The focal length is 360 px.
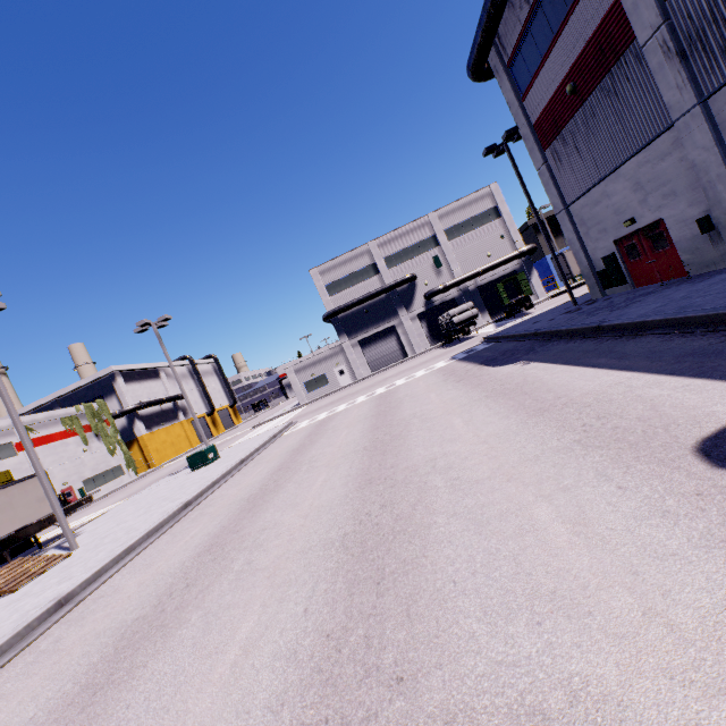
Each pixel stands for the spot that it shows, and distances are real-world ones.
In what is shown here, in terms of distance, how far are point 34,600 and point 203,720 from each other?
29.3 ft

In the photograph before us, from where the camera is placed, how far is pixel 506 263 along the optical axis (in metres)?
42.7

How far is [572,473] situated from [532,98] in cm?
1993

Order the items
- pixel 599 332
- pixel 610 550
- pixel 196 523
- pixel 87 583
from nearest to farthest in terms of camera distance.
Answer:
pixel 610 550 → pixel 87 583 → pixel 196 523 → pixel 599 332

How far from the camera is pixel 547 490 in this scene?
443cm

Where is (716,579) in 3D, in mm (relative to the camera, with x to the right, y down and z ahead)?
(2443, 1494, 2510)

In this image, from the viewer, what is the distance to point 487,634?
9.39 ft

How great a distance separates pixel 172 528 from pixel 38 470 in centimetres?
643

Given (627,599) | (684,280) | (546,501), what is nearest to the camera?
(627,599)

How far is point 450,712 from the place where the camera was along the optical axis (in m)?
2.41

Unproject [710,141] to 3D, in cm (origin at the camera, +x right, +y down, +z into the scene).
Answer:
(1012, -645, 1056)

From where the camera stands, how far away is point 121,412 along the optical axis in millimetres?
51062

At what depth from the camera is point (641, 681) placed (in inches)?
83.6

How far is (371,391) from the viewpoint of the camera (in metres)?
25.5

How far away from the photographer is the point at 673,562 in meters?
2.78

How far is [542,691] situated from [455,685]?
60cm

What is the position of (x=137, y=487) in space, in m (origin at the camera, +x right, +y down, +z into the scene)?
(-20.66, 11.40, 33.31)

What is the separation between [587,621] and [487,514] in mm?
1875

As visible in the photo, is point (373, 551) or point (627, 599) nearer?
point (627, 599)

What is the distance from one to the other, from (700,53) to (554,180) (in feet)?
27.3

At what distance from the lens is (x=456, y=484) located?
5.64 metres

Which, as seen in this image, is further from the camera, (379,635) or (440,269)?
(440,269)

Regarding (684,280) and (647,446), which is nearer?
(647,446)
